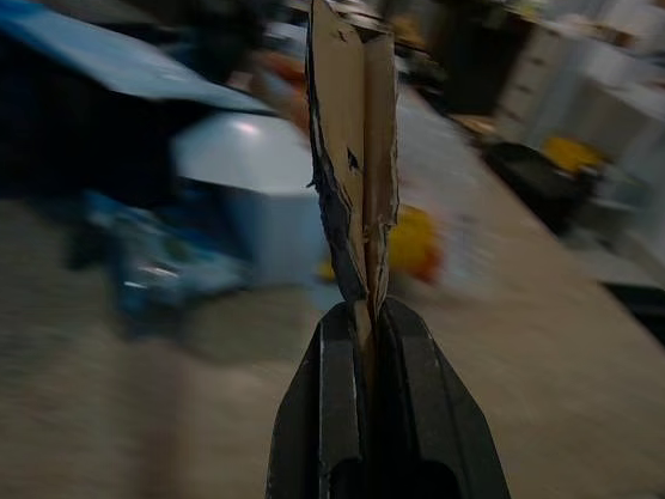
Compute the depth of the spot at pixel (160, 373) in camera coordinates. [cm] 23.5 centimeters.
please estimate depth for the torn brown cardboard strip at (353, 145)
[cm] 11.7 centimeters.
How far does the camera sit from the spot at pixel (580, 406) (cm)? 31.0 centimeters.
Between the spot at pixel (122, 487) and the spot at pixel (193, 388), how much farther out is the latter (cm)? 3.9 centimeters.
